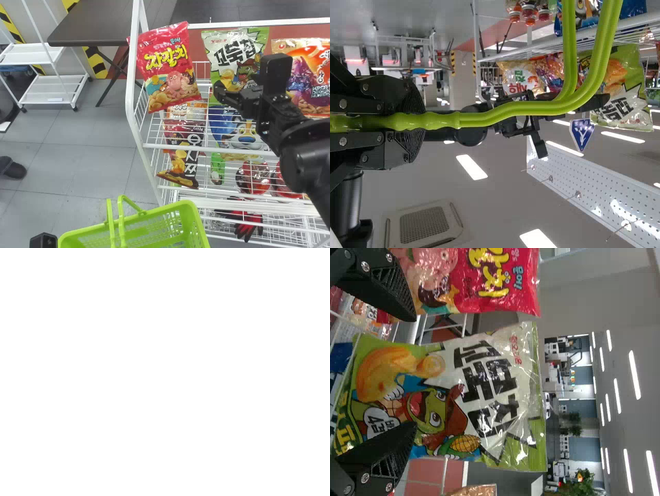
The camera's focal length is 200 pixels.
Is it the case that the Gkobukchip at (490, 377) lies farther from the camera than the surface at (362, 257)? True or false? -> true
distance camera the surface at (397, 387)
A rough figure will do. Write numbers in words. -> eight inches
What's the distance from my viewpoint to the surface at (434, 429)? A rough figure will do. Write numbers in words. -> eight inches
What is the true 3D distance from the Gkobukchip at (490, 377) to the surface at (523, 345)? A rough figure will do. Write numbers in words. -> two inches
Does the surface at (523, 345) lie beyond 17 inches of the camera? True or false? -> false
How much more distant from the viewpoint is the surface at (423, 283) than the surface at (494, 374)? A rough figure will do. Write numbers in words. -> two inches
